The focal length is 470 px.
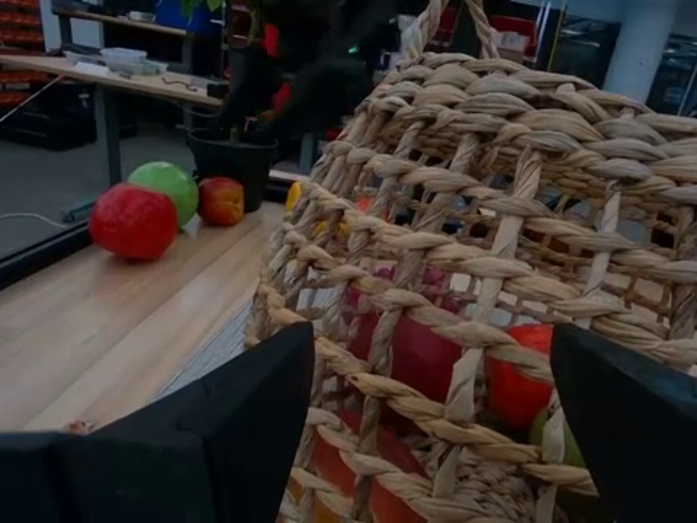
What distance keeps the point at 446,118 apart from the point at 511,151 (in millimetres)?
36

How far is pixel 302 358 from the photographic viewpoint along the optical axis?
3.79 inches

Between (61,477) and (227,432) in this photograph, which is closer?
(61,477)

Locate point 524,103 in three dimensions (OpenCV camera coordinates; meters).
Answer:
(0.061, -0.055, 0.158)

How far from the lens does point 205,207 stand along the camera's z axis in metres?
0.656

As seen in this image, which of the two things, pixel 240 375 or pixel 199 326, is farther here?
pixel 199 326

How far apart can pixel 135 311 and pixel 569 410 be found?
42.3cm

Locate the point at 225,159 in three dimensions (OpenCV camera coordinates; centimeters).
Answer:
(-17.0, -14.4, 68.5)

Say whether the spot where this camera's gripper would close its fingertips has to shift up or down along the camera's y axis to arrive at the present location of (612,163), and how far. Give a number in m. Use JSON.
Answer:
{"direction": "up", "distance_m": 0.051}

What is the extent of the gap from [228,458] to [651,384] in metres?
0.064

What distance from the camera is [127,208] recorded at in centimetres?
50.7

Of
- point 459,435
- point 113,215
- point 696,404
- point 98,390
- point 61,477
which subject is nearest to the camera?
point 61,477

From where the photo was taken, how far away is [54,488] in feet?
0.125

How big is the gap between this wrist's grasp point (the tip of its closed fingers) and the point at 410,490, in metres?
0.054

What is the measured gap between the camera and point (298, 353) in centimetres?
9.4

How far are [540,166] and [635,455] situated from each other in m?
0.099

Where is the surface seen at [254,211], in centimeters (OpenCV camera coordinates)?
(-14.0, -7.6, 73.7)

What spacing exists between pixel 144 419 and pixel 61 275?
1.598 ft

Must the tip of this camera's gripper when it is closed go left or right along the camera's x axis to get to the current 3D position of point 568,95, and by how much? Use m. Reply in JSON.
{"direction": "right", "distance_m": 0.054}

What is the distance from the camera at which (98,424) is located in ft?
1.067

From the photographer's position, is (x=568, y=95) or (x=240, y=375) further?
(x=568, y=95)

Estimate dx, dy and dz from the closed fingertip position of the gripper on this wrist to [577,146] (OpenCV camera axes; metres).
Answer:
(0.052, -0.058, 0.038)

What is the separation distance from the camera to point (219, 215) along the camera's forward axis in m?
0.658

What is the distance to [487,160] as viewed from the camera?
0.148 meters

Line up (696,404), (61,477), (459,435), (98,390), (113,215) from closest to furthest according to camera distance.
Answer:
1. (61,477)
2. (696,404)
3. (459,435)
4. (98,390)
5. (113,215)

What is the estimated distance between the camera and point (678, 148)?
0.149m
